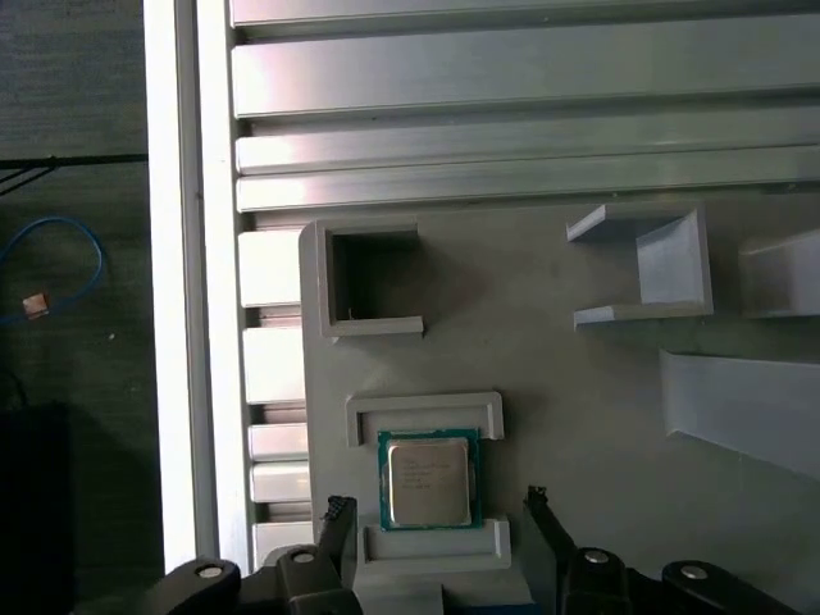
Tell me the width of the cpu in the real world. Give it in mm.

In reality, the cpu is 37 mm wide.

